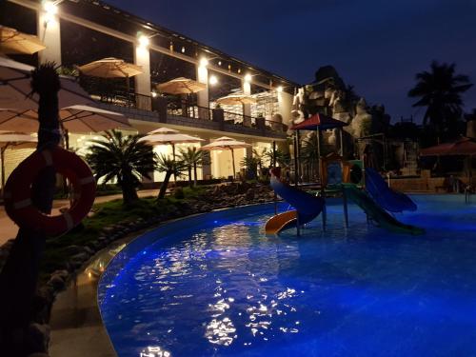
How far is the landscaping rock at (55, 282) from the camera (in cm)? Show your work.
Opposite edges: (47, 283), (65, 283)
Real size ≈ 19.6 cm
Size in the image = 65 − 47 = 18 px
Focal length ≈ 400 px
Depth = focal length × real size ÷ size in the image = 400 × 19.6 ÷ 18 = 435.6 cm
